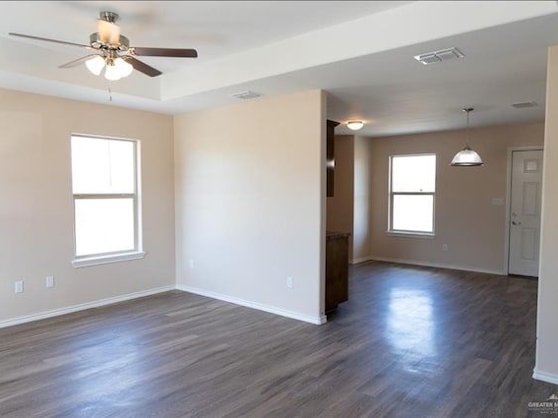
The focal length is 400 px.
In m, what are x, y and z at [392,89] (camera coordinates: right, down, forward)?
(1.20, -1.27, 4.26)

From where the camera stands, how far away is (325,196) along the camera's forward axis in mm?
4326

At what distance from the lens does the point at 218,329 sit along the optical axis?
4.09 meters

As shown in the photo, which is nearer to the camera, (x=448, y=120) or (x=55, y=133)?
(x=55, y=133)

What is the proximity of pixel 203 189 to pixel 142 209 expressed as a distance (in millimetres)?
865

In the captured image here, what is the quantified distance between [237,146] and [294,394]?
3.09m

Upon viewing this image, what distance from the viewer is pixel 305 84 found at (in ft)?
13.1

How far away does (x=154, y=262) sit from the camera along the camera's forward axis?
18.2 feet

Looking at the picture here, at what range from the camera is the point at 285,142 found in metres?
4.50

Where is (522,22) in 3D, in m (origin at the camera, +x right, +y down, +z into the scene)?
(1.52, -1.17, 2.54)

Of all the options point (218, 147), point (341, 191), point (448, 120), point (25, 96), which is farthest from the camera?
point (341, 191)

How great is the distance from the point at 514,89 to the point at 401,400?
3.47 metres

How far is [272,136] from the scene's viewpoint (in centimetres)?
462

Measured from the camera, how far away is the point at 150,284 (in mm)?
5510

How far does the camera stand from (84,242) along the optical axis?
485cm

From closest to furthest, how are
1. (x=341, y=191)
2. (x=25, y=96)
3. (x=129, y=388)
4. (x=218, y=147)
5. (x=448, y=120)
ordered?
(x=129, y=388), (x=25, y=96), (x=218, y=147), (x=448, y=120), (x=341, y=191)

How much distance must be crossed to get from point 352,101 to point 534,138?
3654 mm

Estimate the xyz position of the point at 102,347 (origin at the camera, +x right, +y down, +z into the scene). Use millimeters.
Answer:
(-1607, 1265, 3592)

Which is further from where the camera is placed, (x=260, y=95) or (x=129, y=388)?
(x=260, y=95)

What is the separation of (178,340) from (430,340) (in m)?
2.41

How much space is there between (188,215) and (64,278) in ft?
5.75

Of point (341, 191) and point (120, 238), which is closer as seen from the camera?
point (120, 238)

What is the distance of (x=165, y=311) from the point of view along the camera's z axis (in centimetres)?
470
